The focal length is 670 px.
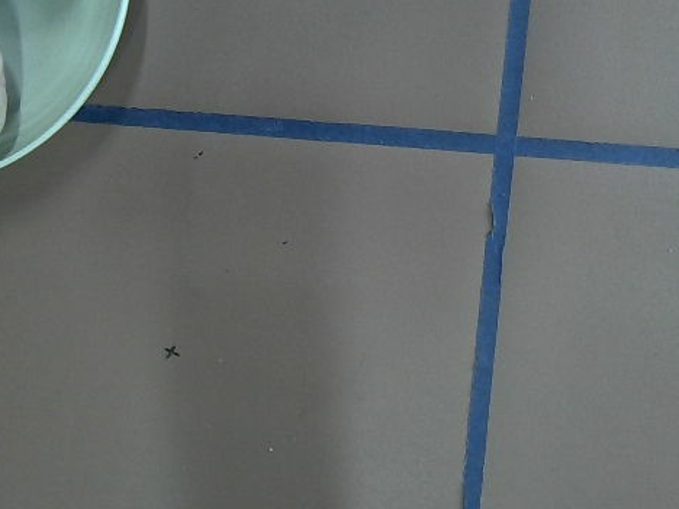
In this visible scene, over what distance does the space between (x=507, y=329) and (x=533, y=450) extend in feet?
0.232

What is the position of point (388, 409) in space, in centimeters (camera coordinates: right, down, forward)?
(2.8, 8.9, 38.7)

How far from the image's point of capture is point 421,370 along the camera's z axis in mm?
384

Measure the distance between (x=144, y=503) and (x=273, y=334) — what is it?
129 mm

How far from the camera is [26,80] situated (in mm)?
375

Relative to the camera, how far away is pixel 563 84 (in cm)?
36.5

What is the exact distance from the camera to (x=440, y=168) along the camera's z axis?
14.65 inches

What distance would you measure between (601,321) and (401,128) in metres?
0.155

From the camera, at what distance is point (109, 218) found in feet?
1.274

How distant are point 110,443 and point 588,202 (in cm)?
30.8

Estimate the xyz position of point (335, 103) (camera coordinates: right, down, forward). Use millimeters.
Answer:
(-2, -85, 374)

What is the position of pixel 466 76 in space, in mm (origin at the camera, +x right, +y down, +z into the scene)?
(70, -99, 368)

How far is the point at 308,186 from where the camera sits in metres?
0.378

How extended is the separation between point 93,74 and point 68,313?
139 mm

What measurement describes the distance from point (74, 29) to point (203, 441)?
248 millimetres

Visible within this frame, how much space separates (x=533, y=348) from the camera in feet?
1.242

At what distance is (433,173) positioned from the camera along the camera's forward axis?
14.67 inches

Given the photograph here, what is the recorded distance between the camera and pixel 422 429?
387mm
